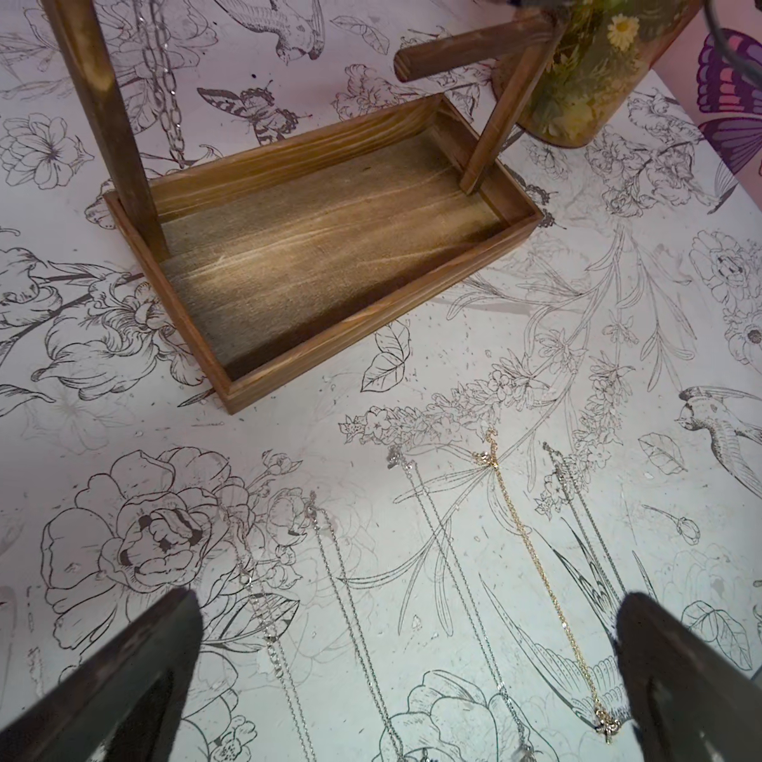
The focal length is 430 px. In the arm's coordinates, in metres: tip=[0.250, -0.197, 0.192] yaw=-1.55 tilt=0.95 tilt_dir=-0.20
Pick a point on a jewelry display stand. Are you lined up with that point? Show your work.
Jewelry display stand: at (292, 242)
Where the gripper would land, going straight down: (320, 602)
Gap right in the image: about -0.042 m
Gap up in the image: about 0.239 m
Image right, in the arm's axes = (cos(yaw), sin(yaw)) = (cos(-1.55), sin(-1.55)) = (0.021, -1.000)
Image up, in the arm's axes = (-sin(yaw), cos(yaw)) = (1.000, 0.021)
Move = gap right * image right + gap up * image up = -0.042 * (0.021, -1.000) + 0.239 * (1.000, 0.021) = (0.238, 0.047) m
New position = tip + move = (0.250, -0.197) + (0.238, 0.047) = (0.488, -0.150) m
Length of the move = sqrt(0.238^2 + 0.047^2) = 0.243 m
Lined up (within 0.02 m)? 0.243 >= 0.02, so no
